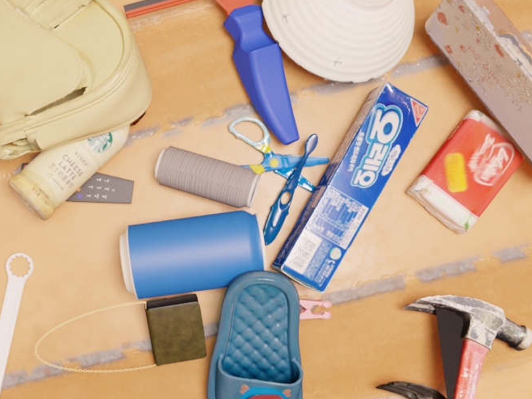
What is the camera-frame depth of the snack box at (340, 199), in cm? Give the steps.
Edges: (404, 91), (296, 280)
Actual size across the view ≈ 23.1 cm
Size in pixels = sqrt((404 - 296)^2 + (280 - 91)^2) = 218 px
Focal length ≈ 740 px
Depth = focal length * actual size / size in pixels = 740 * 23.1 / 218 = 78.4 cm
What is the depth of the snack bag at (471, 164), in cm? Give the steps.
Edges: (499, 126), (431, 214)
Actual size across the view ≈ 12.0 cm
Size in pixels = sqrt((499 - 431)^2 + (214 - 126)^2) = 111 px
Depth = focal length * actual size / size in pixels = 740 * 12.0 / 111 = 80.0 cm
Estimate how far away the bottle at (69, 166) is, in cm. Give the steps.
Edges: (35, 213), (128, 126)
Actual size across the view ≈ 13.5 cm
Size in pixels = sqrt((128 - 35)^2 + (213 - 126)^2) = 127 px
Depth = focal length * actual size / size in pixels = 740 * 13.5 / 127 = 78.7 cm
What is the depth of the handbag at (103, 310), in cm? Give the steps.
Edges: (34, 354), (185, 295)
Actual size across the view ≈ 17.4 cm
Size in pixels = sqrt((185 - 34)^2 + (354 - 295)^2) = 162 px
Depth = focal length * actual size / size in pixels = 740 * 17.4 / 162 = 79.5 cm
